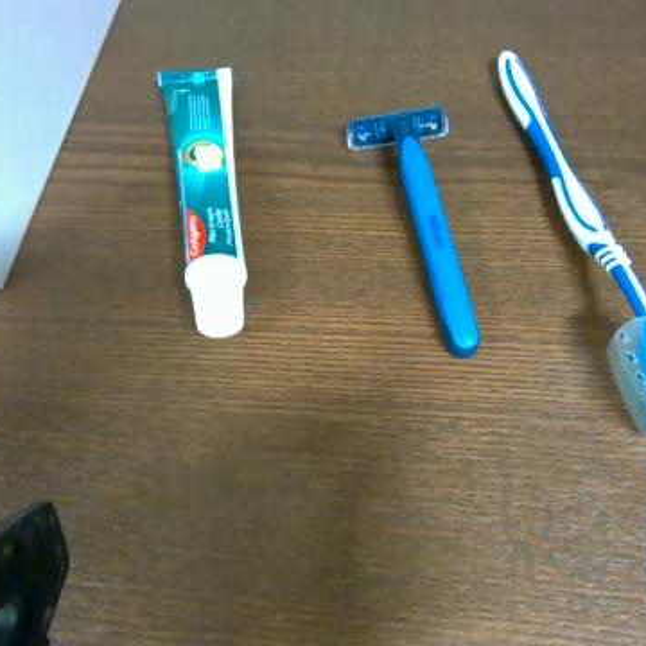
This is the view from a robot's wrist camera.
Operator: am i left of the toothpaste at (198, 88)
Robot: no
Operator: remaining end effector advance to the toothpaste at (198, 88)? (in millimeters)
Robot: 211 mm
